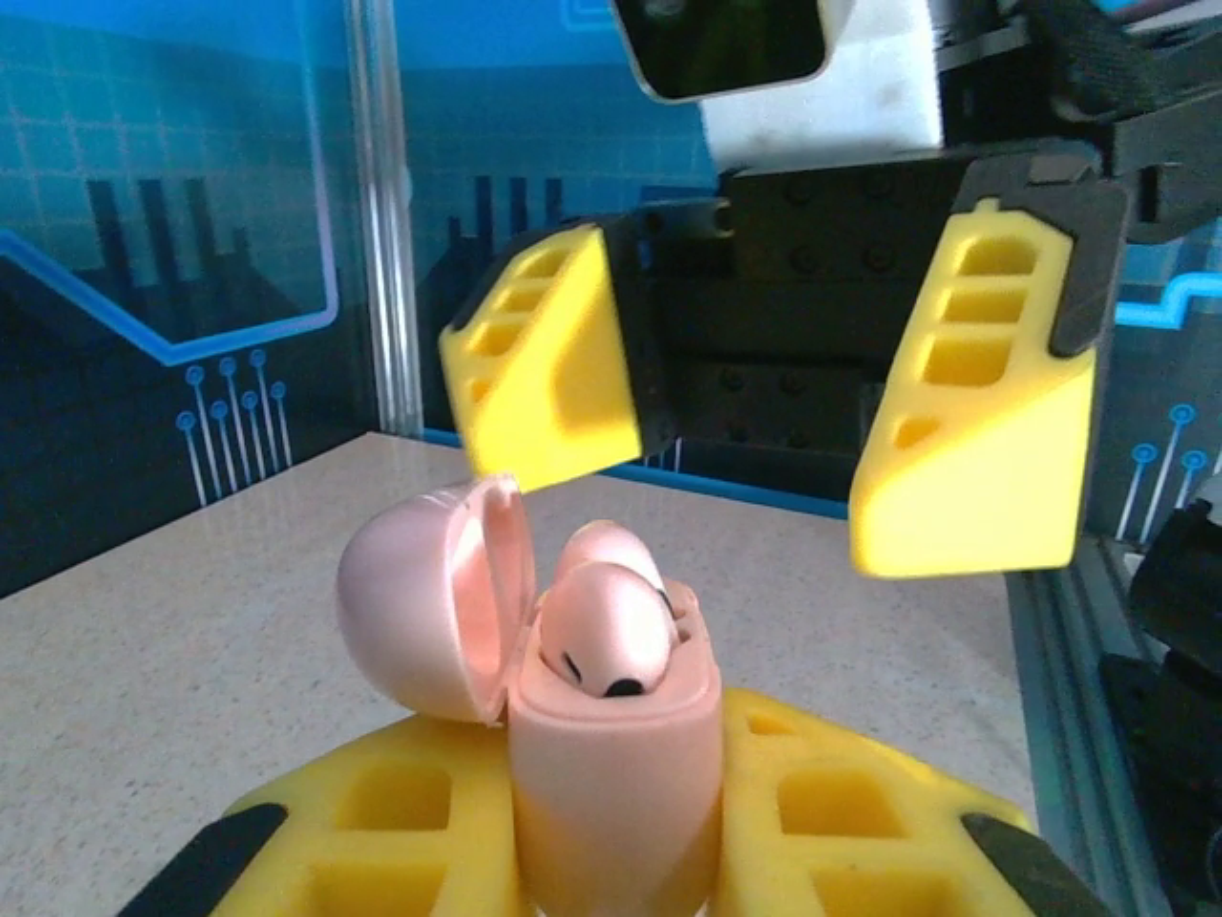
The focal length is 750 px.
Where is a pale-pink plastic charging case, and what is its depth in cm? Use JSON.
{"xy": [617, 774], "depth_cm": 6.1}
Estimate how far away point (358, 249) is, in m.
0.853
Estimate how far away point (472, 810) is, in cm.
6.2
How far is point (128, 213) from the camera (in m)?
0.606
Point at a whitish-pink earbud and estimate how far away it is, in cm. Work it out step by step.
Position in the image: (604, 619)
Edge pixels: (606, 562), (606, 696)
Apparent size = 696 - 562 = 134 px
Actual size ≈ 1.3 cm
Depth = focal length × actual size / apparent size = 750 × 1.3 / 134 = 7.3 cm
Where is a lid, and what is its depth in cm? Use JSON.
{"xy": [434, 583], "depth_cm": 6.3}
